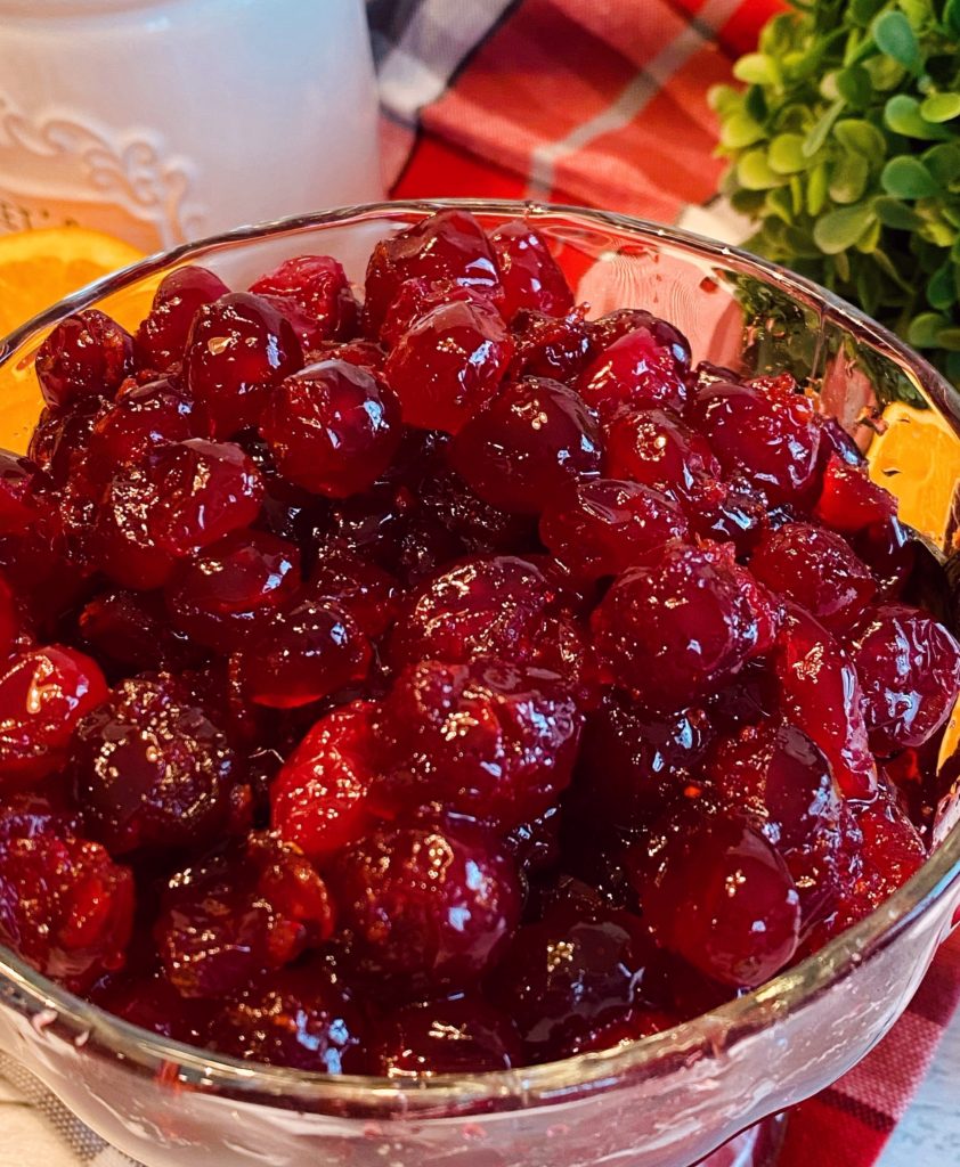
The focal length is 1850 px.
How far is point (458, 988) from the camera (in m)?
0.17
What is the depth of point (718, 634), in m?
0.18
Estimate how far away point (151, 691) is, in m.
0.18
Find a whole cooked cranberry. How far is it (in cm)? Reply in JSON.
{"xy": [479, 740], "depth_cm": 17.2}
